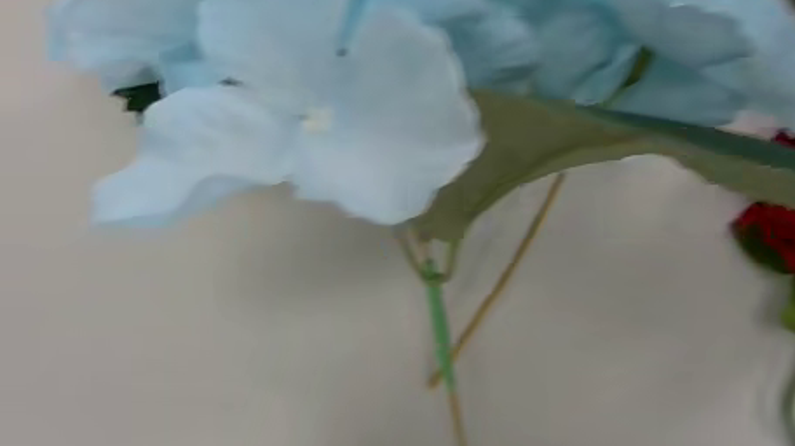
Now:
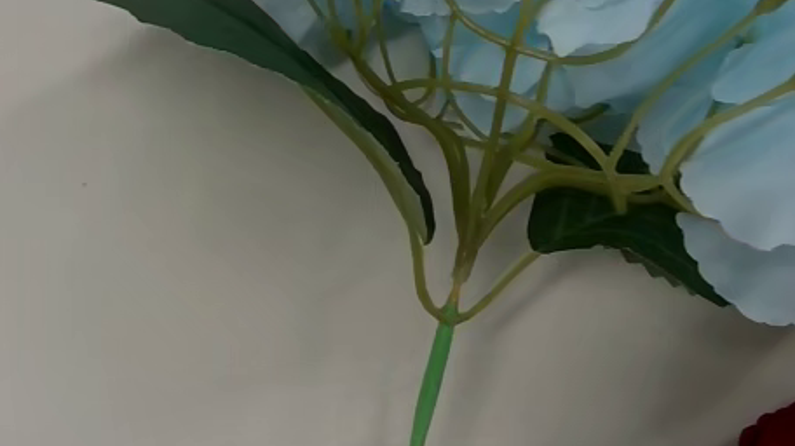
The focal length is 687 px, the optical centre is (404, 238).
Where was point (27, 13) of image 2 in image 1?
out of view
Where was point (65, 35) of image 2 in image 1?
out of view
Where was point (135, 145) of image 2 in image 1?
out of view
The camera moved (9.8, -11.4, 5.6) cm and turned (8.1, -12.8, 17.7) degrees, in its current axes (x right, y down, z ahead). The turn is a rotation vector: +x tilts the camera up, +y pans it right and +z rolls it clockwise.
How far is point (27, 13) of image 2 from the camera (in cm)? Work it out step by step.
Match in image 1: out of view, so can't triangulate
Depth by eye ≈ 17.6 cm
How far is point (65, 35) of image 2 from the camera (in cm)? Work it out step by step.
Match in image 1: out of view, so can't triangulate
Depth by eye ≈ 17.7 cm
